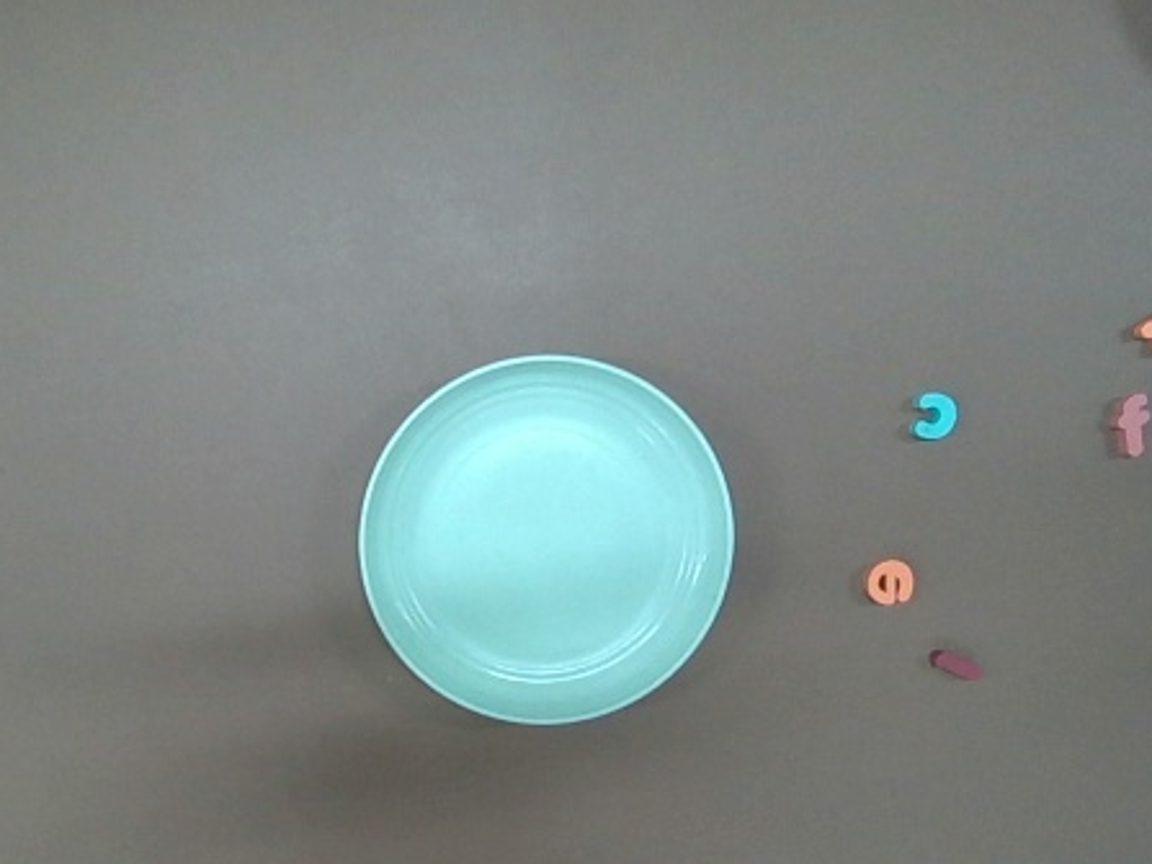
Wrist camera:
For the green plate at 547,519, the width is 19.7 cm.
